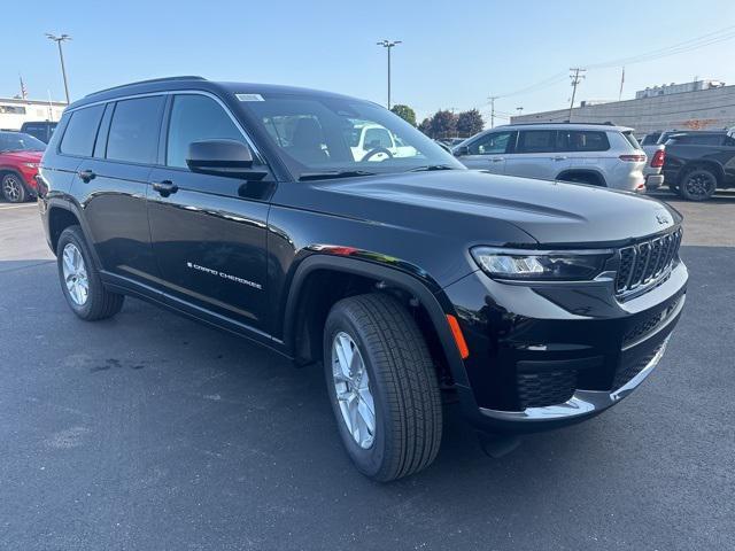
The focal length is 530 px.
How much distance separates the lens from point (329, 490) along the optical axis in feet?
8.09

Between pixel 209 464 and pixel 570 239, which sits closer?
pixel 570 239

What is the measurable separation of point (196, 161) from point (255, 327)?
0.97m

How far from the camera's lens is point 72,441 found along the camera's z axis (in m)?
2.89

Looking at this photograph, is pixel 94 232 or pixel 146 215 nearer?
pixel 146 215

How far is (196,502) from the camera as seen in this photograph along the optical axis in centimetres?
239

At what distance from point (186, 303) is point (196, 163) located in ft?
3.62

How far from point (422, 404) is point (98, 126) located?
12.0ft

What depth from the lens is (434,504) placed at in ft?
7.78

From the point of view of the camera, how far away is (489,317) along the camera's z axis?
1963 millimetres

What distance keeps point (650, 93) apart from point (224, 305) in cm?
8986

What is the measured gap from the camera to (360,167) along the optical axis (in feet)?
10.1

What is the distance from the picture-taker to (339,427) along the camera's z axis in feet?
8.96

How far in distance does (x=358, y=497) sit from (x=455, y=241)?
1271 mm

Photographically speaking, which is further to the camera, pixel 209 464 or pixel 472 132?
pixel 472 132

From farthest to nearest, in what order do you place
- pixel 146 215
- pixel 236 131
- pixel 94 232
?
1. pixel 94 232
2. pixel 146 215
3. pixel 236 131

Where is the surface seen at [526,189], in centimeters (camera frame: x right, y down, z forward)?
(82, -44, 272)

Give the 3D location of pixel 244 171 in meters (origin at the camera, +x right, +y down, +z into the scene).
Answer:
(-0.65, -0.55, 2.78)

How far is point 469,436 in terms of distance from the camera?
293 centimetres

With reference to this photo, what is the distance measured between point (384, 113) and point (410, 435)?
8.30 feet

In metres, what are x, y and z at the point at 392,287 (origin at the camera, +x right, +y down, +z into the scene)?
(0.11, 0.05, 2.38)

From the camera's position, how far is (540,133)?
32.3 feet

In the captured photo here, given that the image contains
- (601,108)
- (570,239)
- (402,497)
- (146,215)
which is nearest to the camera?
(570,239)
